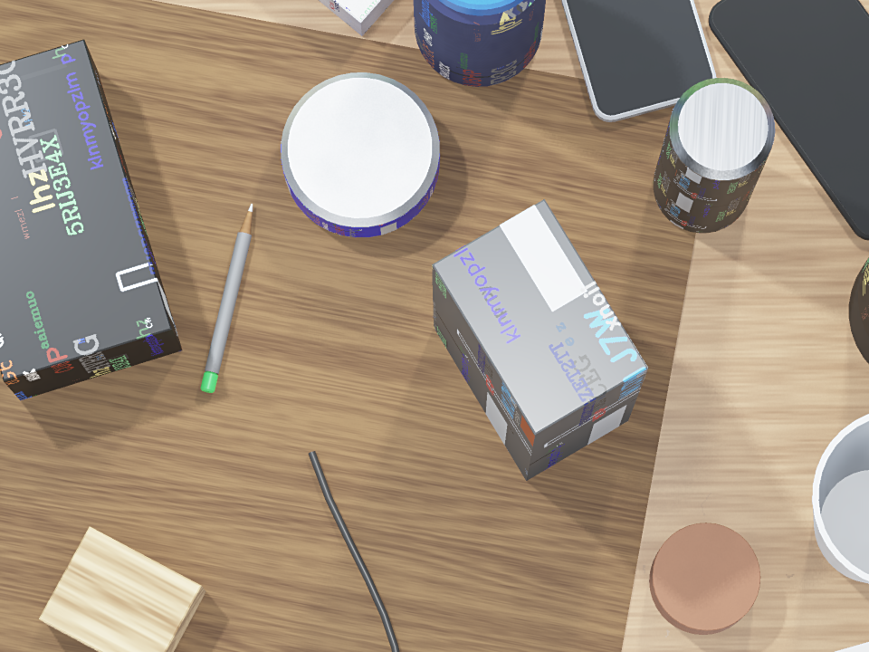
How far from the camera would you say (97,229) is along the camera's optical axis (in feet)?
5.24

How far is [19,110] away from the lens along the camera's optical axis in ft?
5.28

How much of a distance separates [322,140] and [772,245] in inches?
9.85

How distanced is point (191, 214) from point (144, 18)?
0.372ft

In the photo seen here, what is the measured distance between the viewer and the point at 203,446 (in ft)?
5.39

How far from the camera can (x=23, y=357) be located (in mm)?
1585

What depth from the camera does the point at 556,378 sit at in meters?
1.48

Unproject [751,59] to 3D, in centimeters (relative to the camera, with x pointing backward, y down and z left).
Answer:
(-167.2, -14.5, -17.3)

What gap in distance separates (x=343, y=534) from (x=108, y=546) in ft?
0.41

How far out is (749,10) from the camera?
167.7 centimetres

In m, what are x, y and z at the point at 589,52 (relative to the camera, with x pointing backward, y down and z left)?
(-1.672, -0.149, -0.085)

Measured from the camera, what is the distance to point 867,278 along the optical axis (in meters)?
1.58

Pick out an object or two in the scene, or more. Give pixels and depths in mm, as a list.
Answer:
- pen (227, 305): 1648 mm

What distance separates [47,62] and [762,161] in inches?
14.96

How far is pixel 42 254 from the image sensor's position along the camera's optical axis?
1.59 meters
